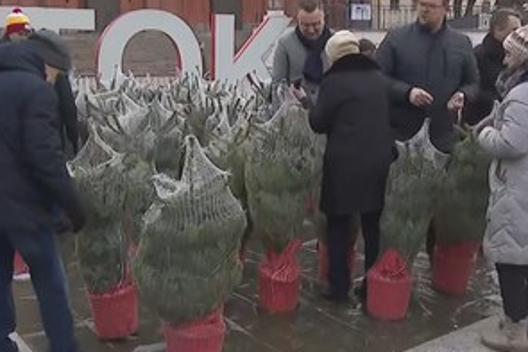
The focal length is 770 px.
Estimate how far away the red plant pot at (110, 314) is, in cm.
461.3
